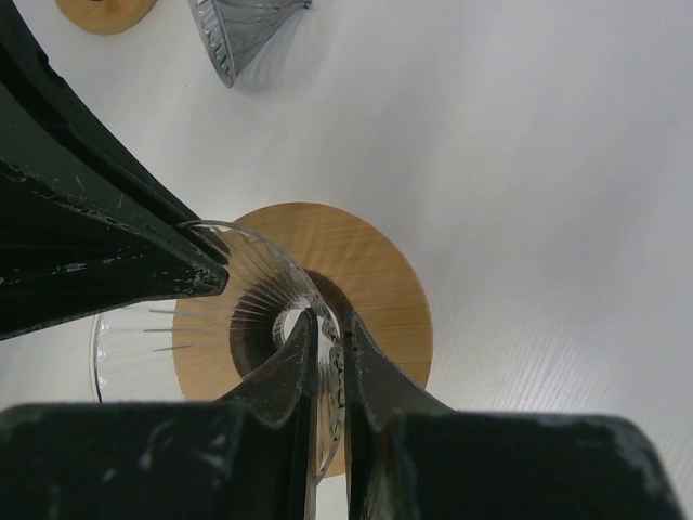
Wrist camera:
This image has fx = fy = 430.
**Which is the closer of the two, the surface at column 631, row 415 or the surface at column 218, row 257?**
The surface at column 218, row 257.

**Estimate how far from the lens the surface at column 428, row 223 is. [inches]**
12.3 inches.

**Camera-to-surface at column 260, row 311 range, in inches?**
7.4 inches.

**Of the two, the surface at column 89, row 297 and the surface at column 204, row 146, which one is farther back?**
The surface at column 204, row 146.

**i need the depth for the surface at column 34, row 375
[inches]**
15.4 inches.

